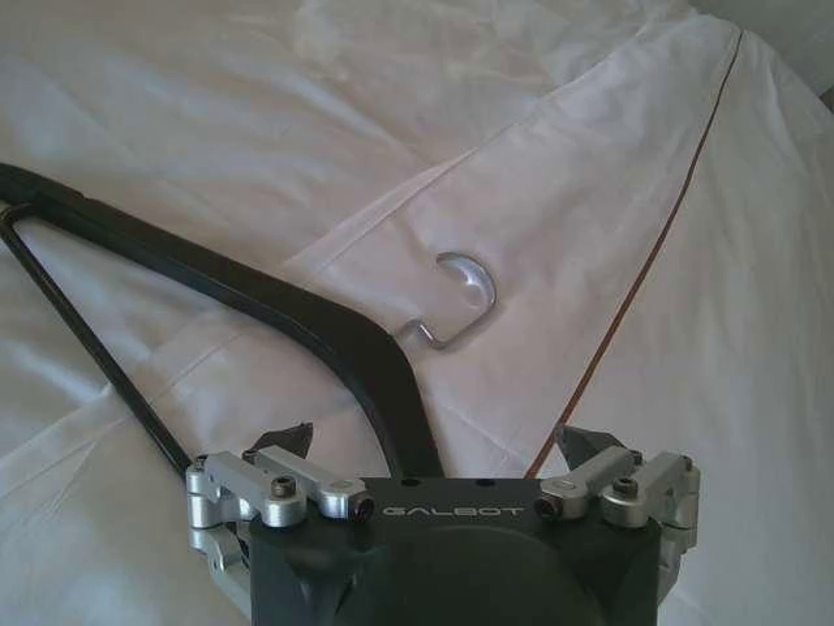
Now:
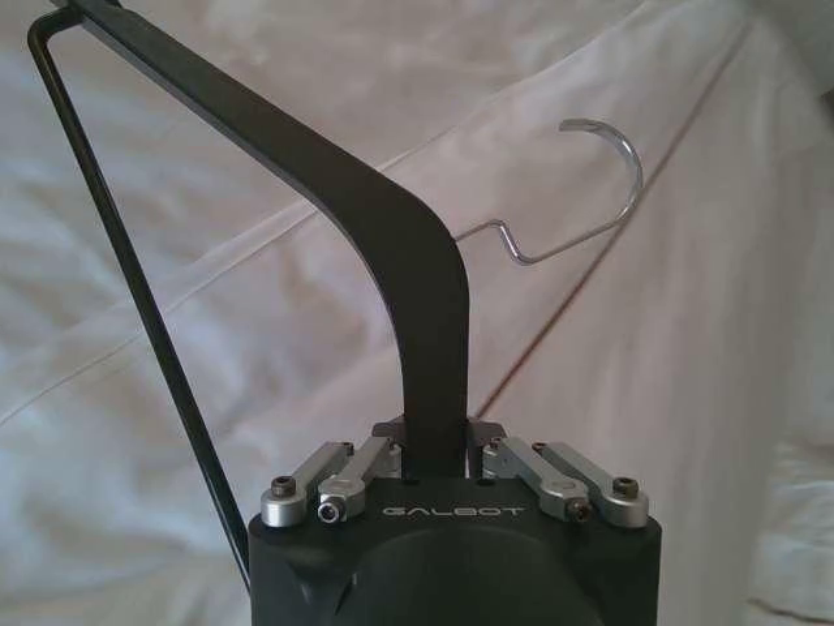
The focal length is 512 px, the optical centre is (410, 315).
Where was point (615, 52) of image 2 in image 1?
[635, 60]
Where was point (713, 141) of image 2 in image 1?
[739, 127]
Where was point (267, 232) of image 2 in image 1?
[380, 209]
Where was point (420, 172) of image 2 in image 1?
[495, 159]
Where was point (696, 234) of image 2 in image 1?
[745, 202]
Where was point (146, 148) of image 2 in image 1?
[267, 147]
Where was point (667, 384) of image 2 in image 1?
[756, 325]
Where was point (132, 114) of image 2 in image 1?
[252, 121]
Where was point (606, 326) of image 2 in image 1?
[688, 277]
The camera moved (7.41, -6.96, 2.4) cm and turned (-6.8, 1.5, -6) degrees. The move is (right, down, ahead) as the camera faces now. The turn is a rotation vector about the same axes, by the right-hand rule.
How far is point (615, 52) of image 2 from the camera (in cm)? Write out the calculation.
Match in image 1: (635, 60)
Lens distortion: small
Corrected for the turn = (635, 60) rotated by (6.8, -1.5, 6) degrees = (664, 9)
Shift in x = 664 - 615 = 49 px
Pixels from centre = 664 - 410 = 254 px
Depth = (focal length * move right - pixels from centre * move ahead) / shift = (512 * 7.41 - 254 * 2.4) / 49 = (3793.92 - 609.6) / 49 = 3184.32 / 49 = 65.0 cm
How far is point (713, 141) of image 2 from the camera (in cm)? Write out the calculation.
Match in image 1: (739, 127)
Lens distortion: small
Corrected for the turn = (739, 127) rotated by (6.8, -1.5, 6) degrees = (757, 95)
Shift in y = 95 - 141 = -46 px
Pixels from centre = 95 - 315 = -220 px
Depth = (focal length * move down - pixels from centre * move ahead) / shift = (512 * (-6.96) - (-220) * 2.4) / (-46) = (-3563.52 - (-528)) / (-46) = -3035.52 / (-46) = 66.0 cm
